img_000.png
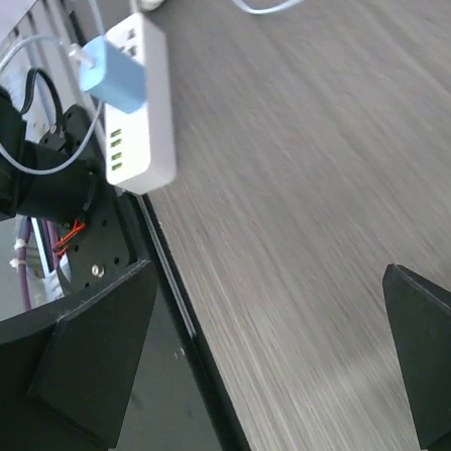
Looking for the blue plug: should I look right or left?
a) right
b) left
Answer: b
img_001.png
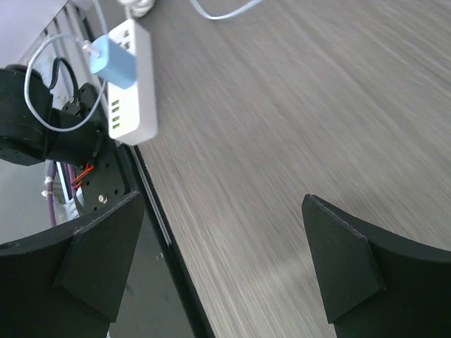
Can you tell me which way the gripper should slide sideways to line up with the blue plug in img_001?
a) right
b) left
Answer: b
